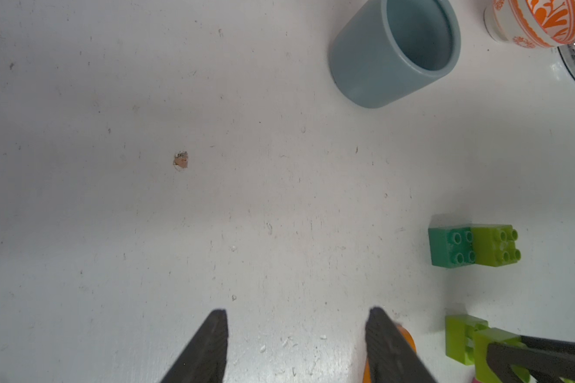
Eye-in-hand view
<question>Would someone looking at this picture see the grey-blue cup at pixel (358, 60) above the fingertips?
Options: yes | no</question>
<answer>yes</answer>
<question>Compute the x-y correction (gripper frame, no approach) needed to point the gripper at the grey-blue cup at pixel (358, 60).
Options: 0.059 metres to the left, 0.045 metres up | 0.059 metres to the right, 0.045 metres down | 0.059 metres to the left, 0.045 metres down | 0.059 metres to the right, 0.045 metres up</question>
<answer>0.059 metres to the right, 0.045 metres up</answer>
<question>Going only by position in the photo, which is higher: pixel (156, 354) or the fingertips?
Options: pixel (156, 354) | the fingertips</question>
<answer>the fingertips</answer>
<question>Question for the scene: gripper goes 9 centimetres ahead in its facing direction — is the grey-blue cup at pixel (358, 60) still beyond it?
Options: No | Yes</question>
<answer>Yes</answer>
